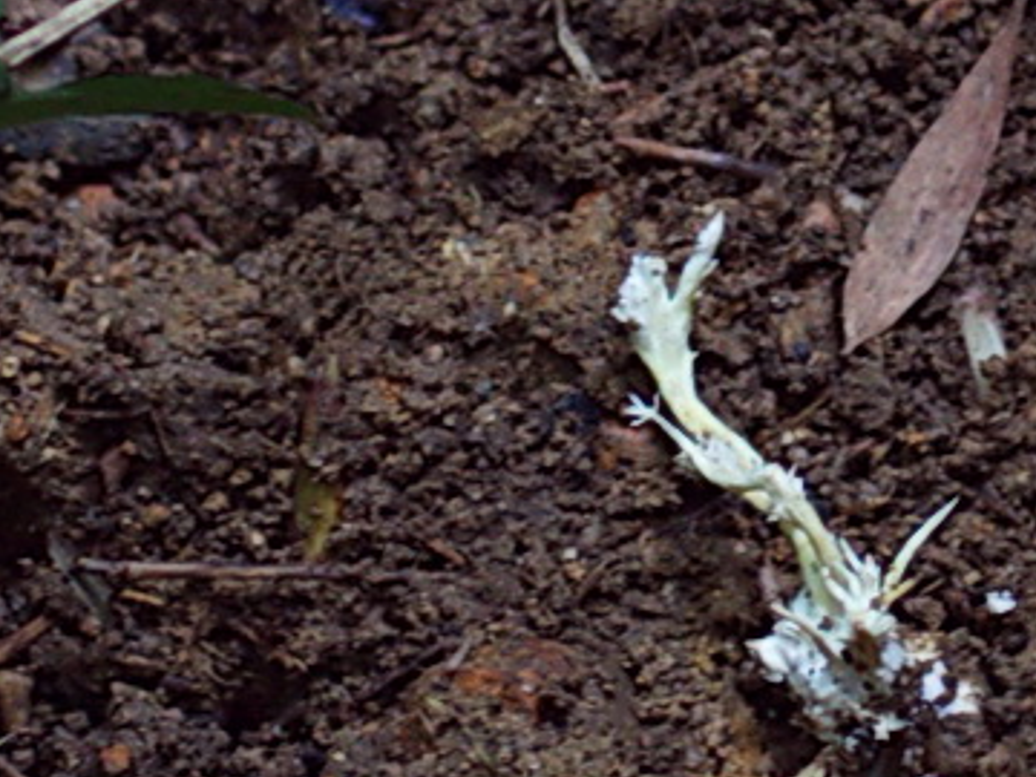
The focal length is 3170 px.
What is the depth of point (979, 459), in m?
0.36
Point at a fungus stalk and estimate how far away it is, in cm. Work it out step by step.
Pixel: (833, 571)
Edges: (643, 251), (879, 741)
Apparent span = √((879 - 643)² + (741 - 251)²) = 544 px
True span ≈ 6.0 cm
Distance from the camera = focal length × true span / apparent span = 3170 × 6.0 / 544 = 35.0 cm
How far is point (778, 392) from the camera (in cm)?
36.8
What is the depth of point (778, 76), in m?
0.38
